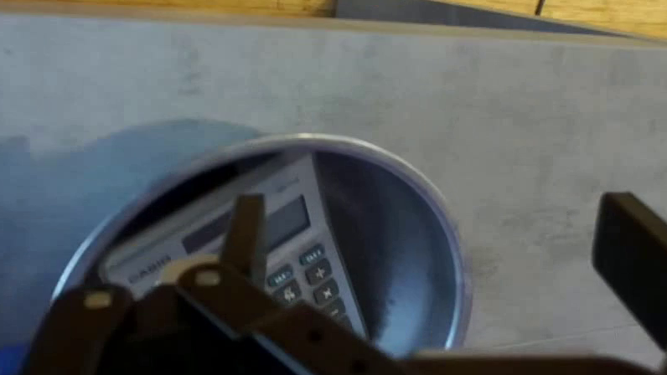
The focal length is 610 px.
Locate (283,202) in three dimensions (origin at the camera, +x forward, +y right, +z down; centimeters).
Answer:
(27.2, -2.2, 0.7)

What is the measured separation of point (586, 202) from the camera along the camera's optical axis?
0.434 metres

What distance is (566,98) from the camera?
1.288ft

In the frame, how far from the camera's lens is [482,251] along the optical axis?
416 mm

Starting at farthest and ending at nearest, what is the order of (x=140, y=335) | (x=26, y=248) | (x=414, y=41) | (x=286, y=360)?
(x=414, y=41) → (x=26, y=248) → (x=140, y=335) → (x=286, y=360)

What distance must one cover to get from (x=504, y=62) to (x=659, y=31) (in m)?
1.281

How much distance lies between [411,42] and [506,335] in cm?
23.6

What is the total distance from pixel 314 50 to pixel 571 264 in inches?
10.17

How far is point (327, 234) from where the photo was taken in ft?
0.978

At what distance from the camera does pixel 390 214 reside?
0.310m

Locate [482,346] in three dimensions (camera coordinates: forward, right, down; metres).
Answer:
(0.451, 0.106, 0.114)

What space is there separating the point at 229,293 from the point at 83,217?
21.9 centimetres

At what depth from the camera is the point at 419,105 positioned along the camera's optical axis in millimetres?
354

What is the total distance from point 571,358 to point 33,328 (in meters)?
0.293

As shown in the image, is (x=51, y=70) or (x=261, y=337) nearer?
(x=261, y=337)

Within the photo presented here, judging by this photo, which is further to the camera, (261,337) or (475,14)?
(475,14)

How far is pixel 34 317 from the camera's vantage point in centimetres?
31.4

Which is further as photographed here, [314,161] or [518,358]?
[314,161]

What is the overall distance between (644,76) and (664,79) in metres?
0.020

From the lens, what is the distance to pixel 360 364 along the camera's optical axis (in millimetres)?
88

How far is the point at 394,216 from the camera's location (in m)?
0.310

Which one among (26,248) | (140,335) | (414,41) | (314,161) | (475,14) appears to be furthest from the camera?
(475,14)

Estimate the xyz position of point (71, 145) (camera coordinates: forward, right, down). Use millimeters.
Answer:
(289, -125, -20)
